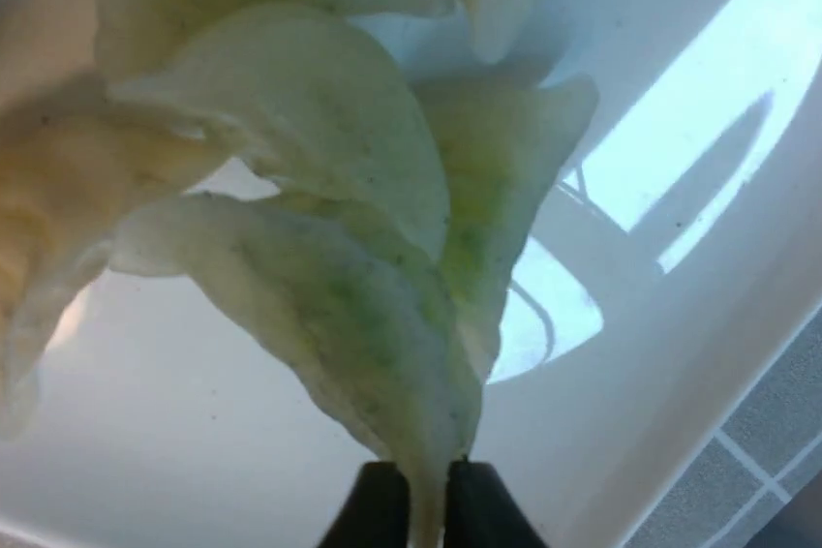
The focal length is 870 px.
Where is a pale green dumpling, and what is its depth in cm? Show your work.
Pixel: (285, 82)
Edges: (270, 180), (352, 27)
Span in pixels = √((352 - 270)² + (180 - 27)²) = 174 px
Real span ≈ 2.5 cm
Distance from the camera = focal length × real span / span in pixels = 870 × 2.5 / 174 = 12.5 cm
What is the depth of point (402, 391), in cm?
12.4
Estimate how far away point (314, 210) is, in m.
0.125
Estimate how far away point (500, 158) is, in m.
0.145
